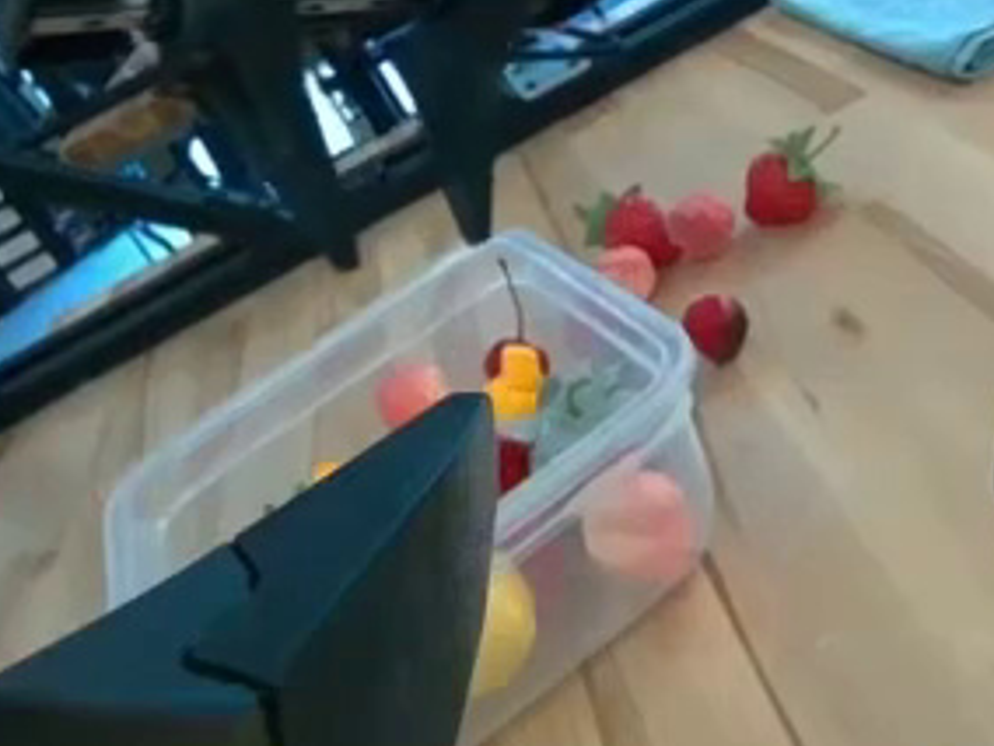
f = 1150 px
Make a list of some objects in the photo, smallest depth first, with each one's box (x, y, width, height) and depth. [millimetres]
- pink ball: [581, 469, 123, 116]; 310 mm
- red strawberry: [682, 294, 67, 70]; 410 mm
- red strawberry: [746, 126, 94, 102]; 469 mm
- pink ball: [595, 245, 63, 56]; 478 mm
- red strawberry: [578, 186, 104, 84]; 498 mm

